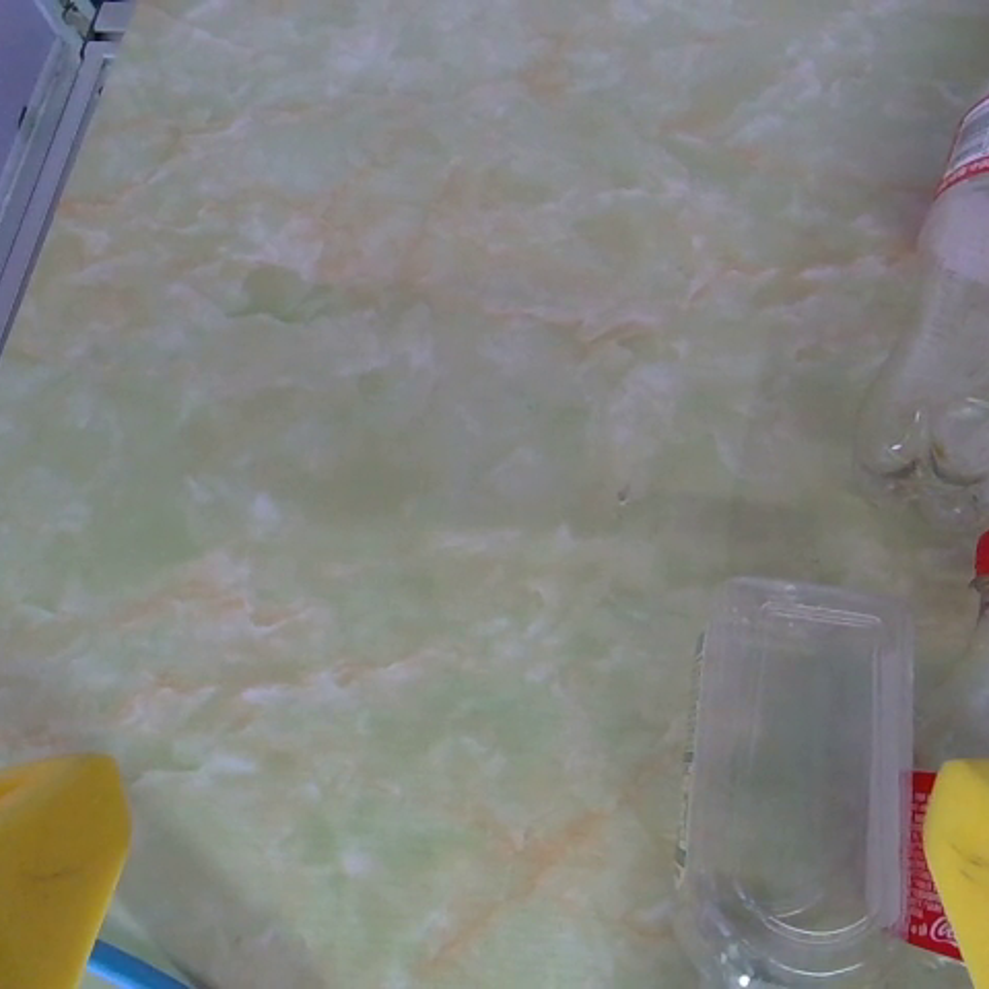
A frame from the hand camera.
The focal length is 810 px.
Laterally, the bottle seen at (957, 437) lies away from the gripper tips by 14 cm right.
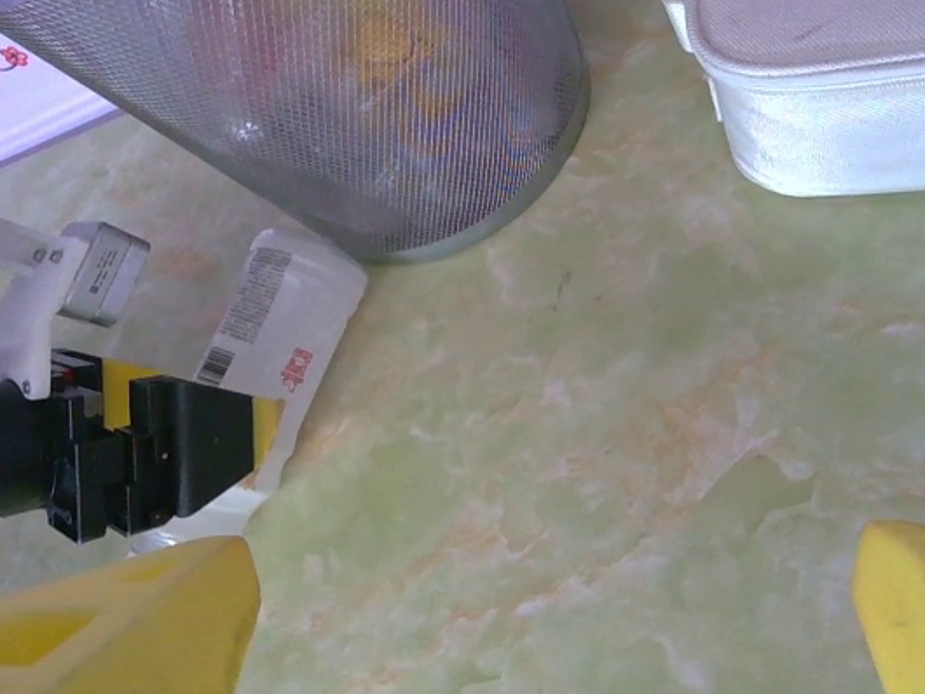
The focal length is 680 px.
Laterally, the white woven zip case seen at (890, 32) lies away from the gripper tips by 13 cm right.
